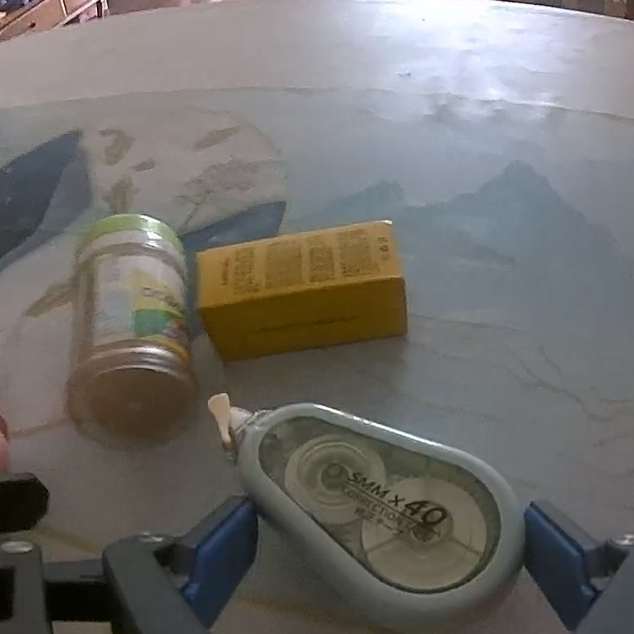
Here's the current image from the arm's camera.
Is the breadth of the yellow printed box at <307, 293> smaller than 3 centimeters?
no
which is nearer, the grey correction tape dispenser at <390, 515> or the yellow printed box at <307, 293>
the grey correction tape dispenser
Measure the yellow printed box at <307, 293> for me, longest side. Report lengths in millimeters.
about 69 millimeters
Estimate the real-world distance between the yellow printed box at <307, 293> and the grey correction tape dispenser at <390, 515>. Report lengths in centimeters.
about 8.9 centimeters
